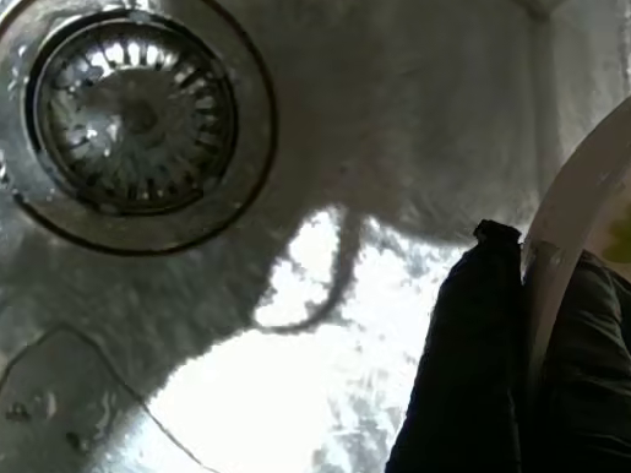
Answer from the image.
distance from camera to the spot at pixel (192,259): 14.4 inches
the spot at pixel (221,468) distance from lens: 14.9 inches
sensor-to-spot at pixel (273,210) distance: 14.4 inches
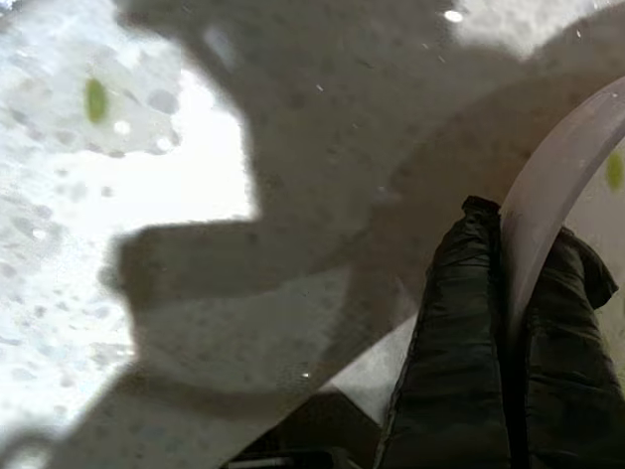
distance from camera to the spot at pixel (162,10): 5.7 inches
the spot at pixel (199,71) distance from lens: 5.9 inches
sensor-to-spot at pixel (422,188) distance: 6.4 inches
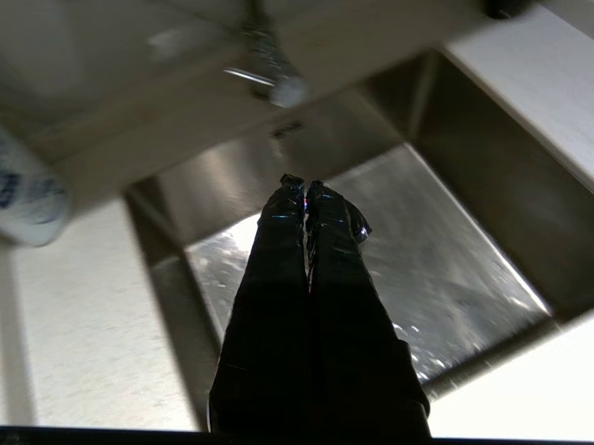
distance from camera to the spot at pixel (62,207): 19.3 inches
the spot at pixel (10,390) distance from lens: 15.3 inches
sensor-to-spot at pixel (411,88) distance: 25.5 inches
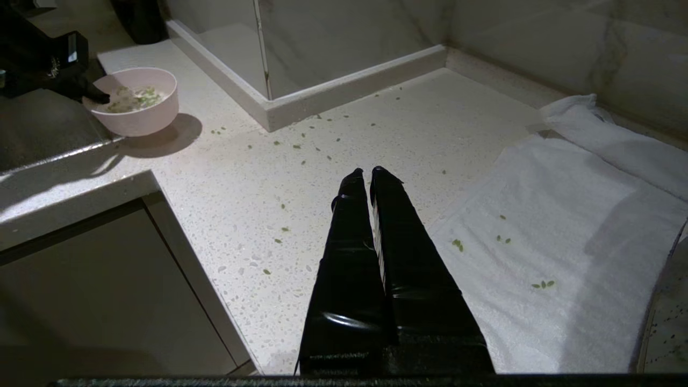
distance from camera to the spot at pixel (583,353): 11.6 inches
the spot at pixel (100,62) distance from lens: 28.3 inches
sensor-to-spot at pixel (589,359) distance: 11.4 inches
